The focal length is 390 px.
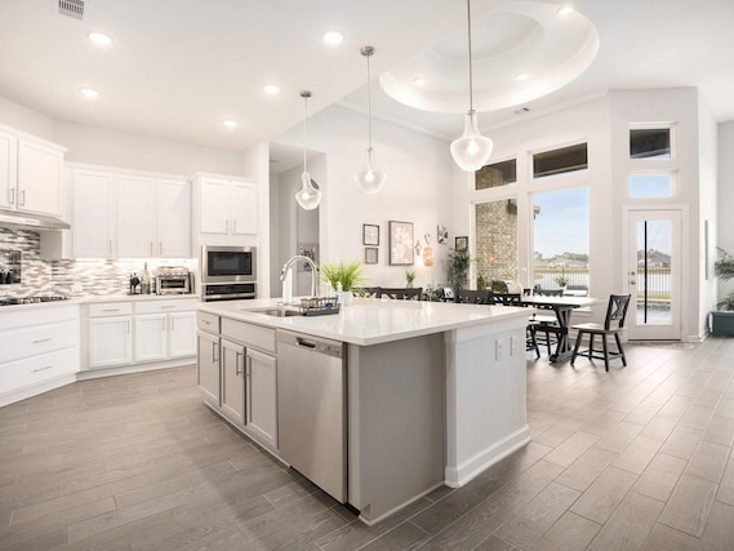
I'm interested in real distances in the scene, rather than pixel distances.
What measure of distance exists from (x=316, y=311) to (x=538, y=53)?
5.24 metres

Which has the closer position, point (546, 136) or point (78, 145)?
point (78, 145)

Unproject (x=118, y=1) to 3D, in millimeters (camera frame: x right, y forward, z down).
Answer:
(-1699, 2634, -1864)

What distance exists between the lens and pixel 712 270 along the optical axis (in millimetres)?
7475

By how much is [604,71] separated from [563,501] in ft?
19.4

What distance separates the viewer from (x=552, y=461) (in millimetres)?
2454

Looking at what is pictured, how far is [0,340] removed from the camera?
3.45 metres

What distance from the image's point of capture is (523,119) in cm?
729

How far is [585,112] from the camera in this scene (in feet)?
21.6

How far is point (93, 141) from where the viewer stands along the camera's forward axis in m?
4.91

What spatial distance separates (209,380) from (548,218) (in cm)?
639

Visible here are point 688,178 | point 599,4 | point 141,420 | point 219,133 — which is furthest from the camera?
point 688,178

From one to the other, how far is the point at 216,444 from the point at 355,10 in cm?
324

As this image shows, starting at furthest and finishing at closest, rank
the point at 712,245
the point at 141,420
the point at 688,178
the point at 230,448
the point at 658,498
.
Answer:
1. the point at 712,245
2. the point at 688,178
3. the point at 141,420
4. the point at 230,448
5. the point at 658,498

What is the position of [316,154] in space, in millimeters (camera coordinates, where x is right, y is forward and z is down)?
(-827, 6392, -1979)

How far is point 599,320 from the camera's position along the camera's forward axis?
6501 millimetres

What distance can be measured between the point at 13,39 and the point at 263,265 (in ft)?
11.1

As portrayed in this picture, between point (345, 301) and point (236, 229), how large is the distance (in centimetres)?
286

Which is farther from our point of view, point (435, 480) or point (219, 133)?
point (219, 133)

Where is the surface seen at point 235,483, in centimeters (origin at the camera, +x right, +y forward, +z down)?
(-75, 222, 119)

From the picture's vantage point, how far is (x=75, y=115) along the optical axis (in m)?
4.54

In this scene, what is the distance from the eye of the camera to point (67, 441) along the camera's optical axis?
274cm

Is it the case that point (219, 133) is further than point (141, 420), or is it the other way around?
point (219, 133)
